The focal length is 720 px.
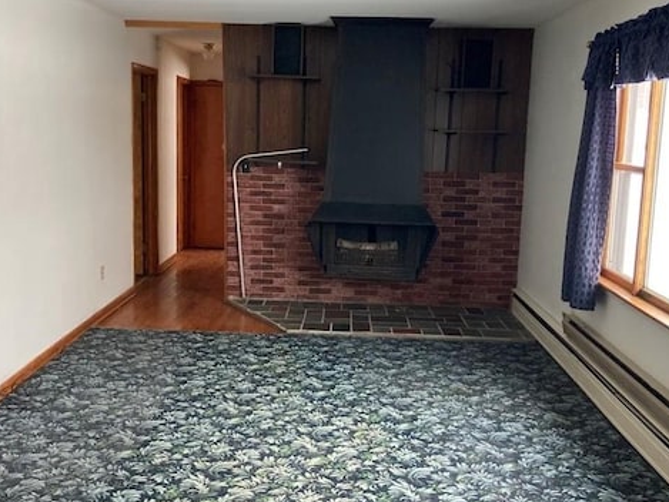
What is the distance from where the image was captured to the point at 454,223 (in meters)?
5.96

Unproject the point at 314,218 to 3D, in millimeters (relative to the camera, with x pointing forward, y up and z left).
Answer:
(5357, 240, 150)

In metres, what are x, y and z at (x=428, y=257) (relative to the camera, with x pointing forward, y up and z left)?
(5.86, -0.05, -0.77)

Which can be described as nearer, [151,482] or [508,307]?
[151,482]

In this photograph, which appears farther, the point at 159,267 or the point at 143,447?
the point at 159,267

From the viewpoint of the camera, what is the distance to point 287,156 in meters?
5.88

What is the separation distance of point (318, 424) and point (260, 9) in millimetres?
2889

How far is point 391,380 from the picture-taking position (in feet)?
14.0

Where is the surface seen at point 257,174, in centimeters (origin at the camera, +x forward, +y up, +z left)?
(593, 63, 64)

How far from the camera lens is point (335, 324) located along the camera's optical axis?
5417mm

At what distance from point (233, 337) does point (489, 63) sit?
9.66ft

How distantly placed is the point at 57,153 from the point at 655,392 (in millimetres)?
3658

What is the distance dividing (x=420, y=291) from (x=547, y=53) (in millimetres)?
2121

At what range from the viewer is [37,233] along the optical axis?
13.8 ft

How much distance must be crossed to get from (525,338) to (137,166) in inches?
150

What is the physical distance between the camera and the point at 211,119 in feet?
26.9

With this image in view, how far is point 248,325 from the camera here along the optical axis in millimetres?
5344

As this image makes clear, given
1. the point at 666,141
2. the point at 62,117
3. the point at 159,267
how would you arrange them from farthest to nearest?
the point at 159,267
the point at 62,117
the point at 666,141

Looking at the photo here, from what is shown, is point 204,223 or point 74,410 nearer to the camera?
point 74,410

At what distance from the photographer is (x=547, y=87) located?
17.4 ft

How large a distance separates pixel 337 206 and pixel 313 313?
0.91 meters

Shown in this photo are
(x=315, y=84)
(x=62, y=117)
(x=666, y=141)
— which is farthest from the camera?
(x=315, y=84)

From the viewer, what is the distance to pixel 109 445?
3.28 m
